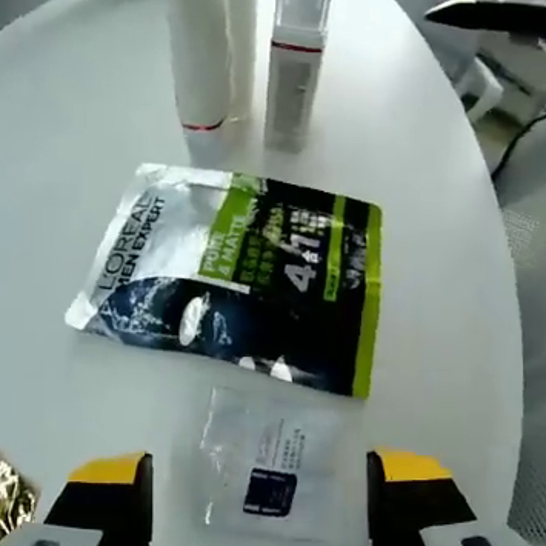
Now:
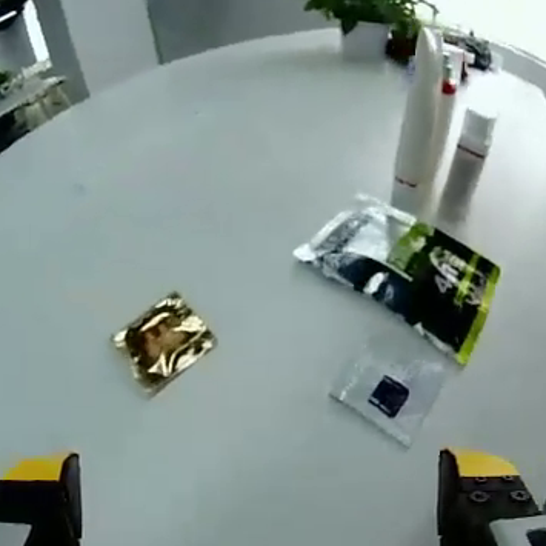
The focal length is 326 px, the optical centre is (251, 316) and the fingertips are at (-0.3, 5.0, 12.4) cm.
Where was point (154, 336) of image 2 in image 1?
out of view
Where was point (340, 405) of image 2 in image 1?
[211, 529]
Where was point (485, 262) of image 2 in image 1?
[355, 205]
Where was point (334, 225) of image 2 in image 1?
[114, 233]
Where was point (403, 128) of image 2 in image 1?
[175, 50]
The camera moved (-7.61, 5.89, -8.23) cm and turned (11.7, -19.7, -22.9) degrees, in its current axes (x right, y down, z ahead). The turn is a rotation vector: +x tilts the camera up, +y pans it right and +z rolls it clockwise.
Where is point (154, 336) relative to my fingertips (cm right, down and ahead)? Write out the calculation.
In image 1: out of view, so can't triangulate
Estimated depth ≈ 23.6 cm
Right of the camera ≈ -7.3 cm
Down from the camera ≈ 1.4 cm
From the fingertips = (right, down, depth) − fingertips = (-7.3, 1.4, 23.6) − (-0.3, 5.0, 12.4) = (-7.0, -3.6, 11.2) cm
If I closed now, would that point be between the fingertips? no
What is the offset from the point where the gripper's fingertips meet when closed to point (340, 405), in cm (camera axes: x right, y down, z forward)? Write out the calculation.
In image 1: (211, 529)
Lens distortion: too large to triangulate
Estimated depth ≈ 19.4 cm
Right of the camera ≈ 5.6 cm
Down from the camera ≈ 5.5 cm
From the fingertips = (right, down, depth) − fingertips = (5.6, 5.5, 19.4) − (-0.3, 5.0, 12.4) = (5.9, 0.5, 7.0) cm
If I closed now, would that point be between the fingertips? no
